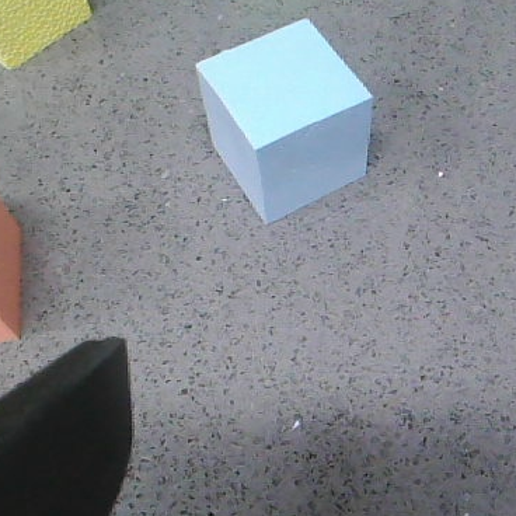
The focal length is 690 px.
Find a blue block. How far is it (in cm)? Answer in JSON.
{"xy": [289, 111], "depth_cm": 30.1}
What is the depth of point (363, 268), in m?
0.33
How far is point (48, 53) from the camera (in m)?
0.40
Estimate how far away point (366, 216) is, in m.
0.34
